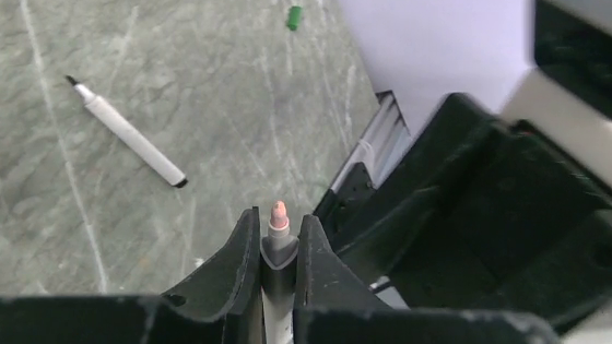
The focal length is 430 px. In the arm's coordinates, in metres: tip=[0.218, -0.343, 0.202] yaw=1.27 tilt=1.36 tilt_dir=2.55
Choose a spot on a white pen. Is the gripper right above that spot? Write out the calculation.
White pen: pixel (98, 106)
Spot straight below the gripper: (41, 257)
Offset right in the picture ~ 0.012 m
Offset up in the picture ~ 0.102 m
Picture right, in the arm's axes = (cos(yaw), sin(yaw)) = (cos(1.27), sin(1.27)) = (0.296, 0.955)
Picture up, in the arm's axes = (-sin(yaw), cos(yaw)) = (-0.955, 0.296)
Move = offset right * picture right + offset up * picture up = 0.012 * (0.296, 0.955) + 0.102 * (-0.955, 0.296) = (-0.094, 0.042) m
Goal = tip + move = (0.218, -0.343) + (-0.094, 0.042) = (0.124, -0.301) m
Distance to move = sqrt((-0.094)**2 + 0.042**2) = 0.103 m
Lined up (within 0.02 m)? 0.103 >= 0.02, so no
